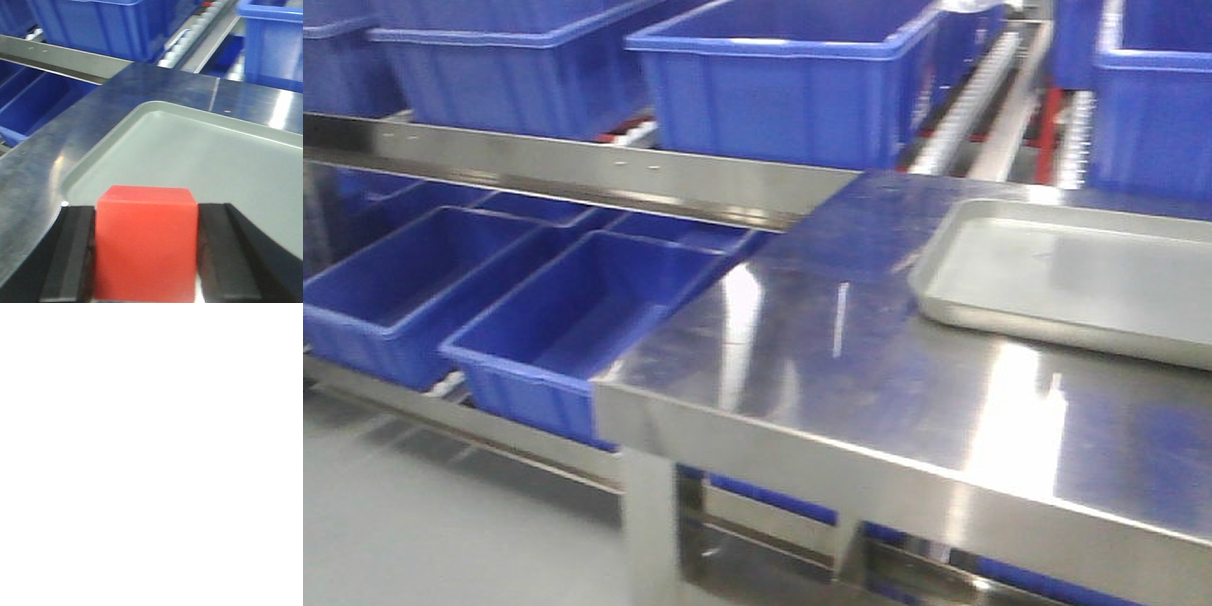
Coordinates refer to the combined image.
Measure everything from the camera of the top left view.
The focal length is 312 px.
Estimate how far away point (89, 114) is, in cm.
52.3
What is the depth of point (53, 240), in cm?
9.1
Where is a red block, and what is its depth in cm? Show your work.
Position in the image: (146, 228)
Endpoints: (94, 242), (197, 246)
Apparent size = √((197 - 94)² + (246 - 242)²) = 103 px
Real size ≈ 3.3 cm
Distance from the camera = focal length · real size / apparent size = 312 · 3.3 / 103 = 10.0 cm
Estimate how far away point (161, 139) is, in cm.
46.1
